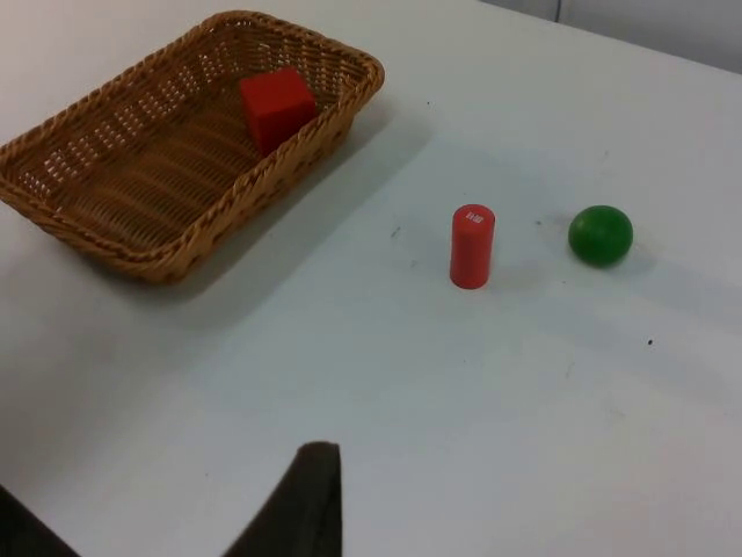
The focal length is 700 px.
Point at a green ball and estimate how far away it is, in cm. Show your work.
Position in the image: (601, 232)
Edges: (579, 213), (622, 257)
Size in pixels = √((622 − 579)² + (257 − 213)²) = 62 px
Real size ≈ 4.4 cm
Distance from the camera = focal length × real size / size in pixels = 700 × 4.4 / 62 = 49.7 cm
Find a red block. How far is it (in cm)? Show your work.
Position in the image: (279, 103)
Edges: (246, 119), (314, 101)
Size in pixels = √((314 − 246)² + (119 − 101)²) = 70 px
Real size ≈ 5.9 cm
Distance from the camera = focal length × real size / size in pixels = 700 × 5.9 / 70 = 59.0 cm
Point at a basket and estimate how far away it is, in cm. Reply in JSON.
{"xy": [143, 174], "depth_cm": 60.9}
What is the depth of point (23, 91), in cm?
71.7
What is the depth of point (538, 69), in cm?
71.1
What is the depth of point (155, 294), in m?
0.531
